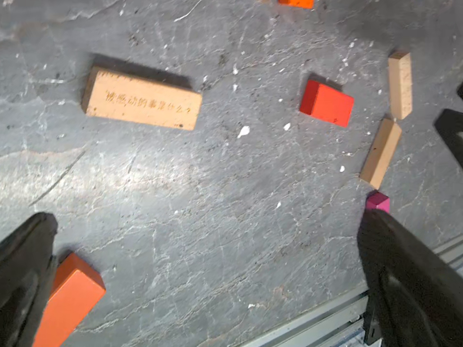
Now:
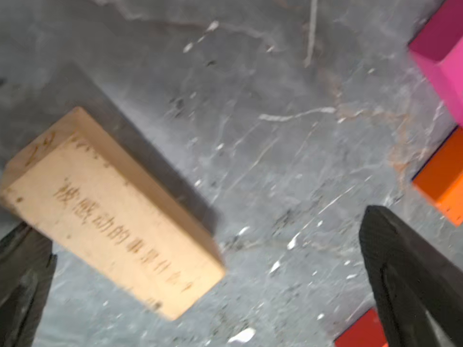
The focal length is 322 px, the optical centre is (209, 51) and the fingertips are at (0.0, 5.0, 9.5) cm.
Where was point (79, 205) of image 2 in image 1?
[118, 98]
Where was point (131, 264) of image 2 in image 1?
[156, 112]
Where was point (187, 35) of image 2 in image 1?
[118, 7]
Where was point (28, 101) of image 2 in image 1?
[73, 76]
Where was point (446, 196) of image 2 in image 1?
out of view
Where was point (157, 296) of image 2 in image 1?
[177, 121]
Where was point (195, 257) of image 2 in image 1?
[182, 94]
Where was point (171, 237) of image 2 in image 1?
[165, 91]
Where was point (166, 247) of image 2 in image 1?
[166, 97]
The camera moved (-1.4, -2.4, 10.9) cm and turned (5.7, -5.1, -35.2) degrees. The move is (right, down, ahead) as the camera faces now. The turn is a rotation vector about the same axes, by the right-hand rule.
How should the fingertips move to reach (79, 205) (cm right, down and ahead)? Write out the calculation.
Same point in image 1: (118, 98)
Lens distortion: small
Without the rotation = (118, 98) rotated by (-5.7, 5.1, 35.2) degrees = (126, 75)
Parallax in y = 75 - 205 = -130 px
Pixels from centre = 75 - 51 = 24 px
Depth = (focal length · move down - pixels from centre · move ahead) / parallax = (322 · (-2.4) - 24 · 10.9) / (-130) = (-772.8 - 261.6) / (-130) = -1034.4 / (-130) = 8.0 cm
Right of the camera ≈ -3.2 cm
Down from the camera ≈ 3.6 cm
Offset = (right, down, depth) - fingertips = (-3.2, 3.6, 8.0) - (0.0, 5.0, 9.5) = (-3.2, -1.4, -1.5) cm
Would closing now pinch that exact spot? no
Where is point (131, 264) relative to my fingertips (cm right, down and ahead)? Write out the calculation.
Same point in image 1: (156, 112)
Lens distortion: small
Without the rotation = (156, 112) rotated by (-5.7, 5.1, 35.2) degrees = (148, 109)
Parallax in y = 109 - 264 = -155 px
Pixels from centre = 109 - 51 = 58 px
Depth = (focal length · move down - pixels from centre · move ahead) / parallax = (322 · (-2.4) - 58 · 10.9) / (-155) = (-772.8 - 632.2) / (-155) = -1405 / (-155) = 9.1 cm
Right of the camera ≈ -2.2 cm
Down from the camera ≈ 5.6 cm
Offset = (right, down, depth) - fingertips = (-2.2, 5.6, 9.1) - (0.0, 5.0, 9.5) = (-2.2, 0.6, -0.4) cm
Would closing now pinch that exact spot? maybe
